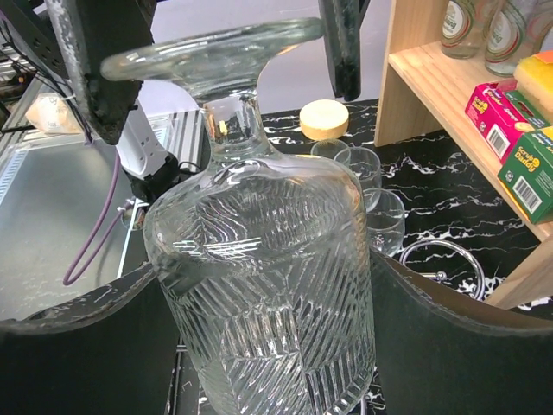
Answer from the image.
> depth from camera for the spot at pixel 50,219
A: 27.8 cm B: 117.7 cm C: 72.8 cm D: 45.0 cm
C
> Give me the depth of the spot at pixel 10,144.
A: 20.7 cm B: 90.5 cm C: 43.3 cm D: 189.3 cm
B
> How far does the spot at pixel 50,219 sit from the spot at pixel 44,229?
A: 5.8 cm B: 2.7 cm
B
> Let me know the depth of the spot at pixel 429,271.
A: 10.0 cm B: 55.6 cm C: 31.4 cm D: 17.7 cm
B
